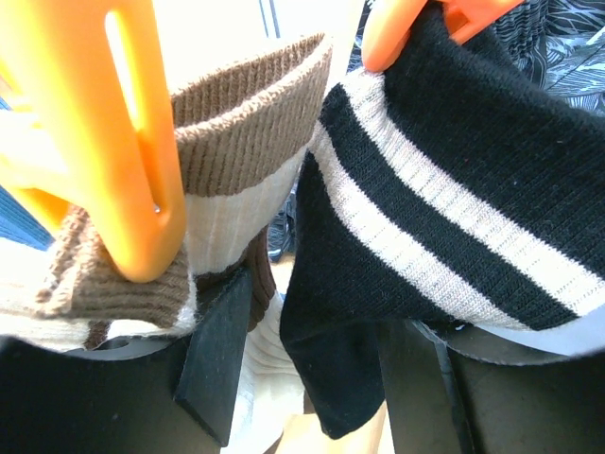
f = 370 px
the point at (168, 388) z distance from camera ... 68 mm
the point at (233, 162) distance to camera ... 80 mm
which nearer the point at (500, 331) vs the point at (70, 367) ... The point at (70, 367)
